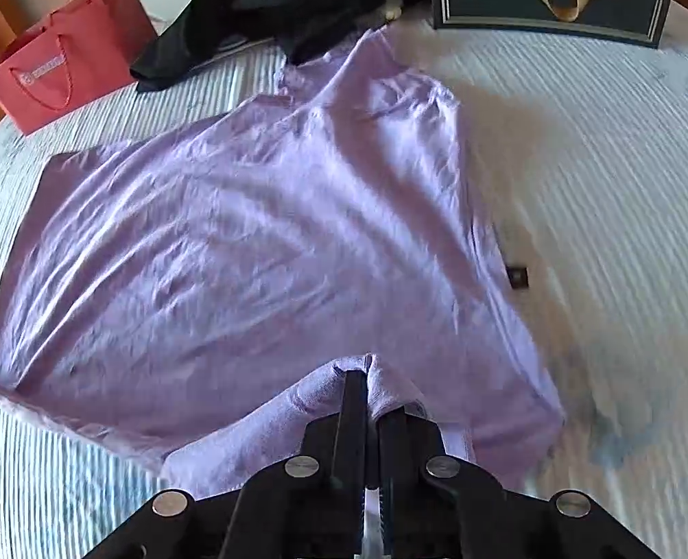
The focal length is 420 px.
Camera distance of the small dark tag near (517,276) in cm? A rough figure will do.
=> About 26 cm
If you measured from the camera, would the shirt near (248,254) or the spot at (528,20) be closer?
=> The shirt near (248,254)
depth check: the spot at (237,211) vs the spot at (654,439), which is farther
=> The spot at (237,211)
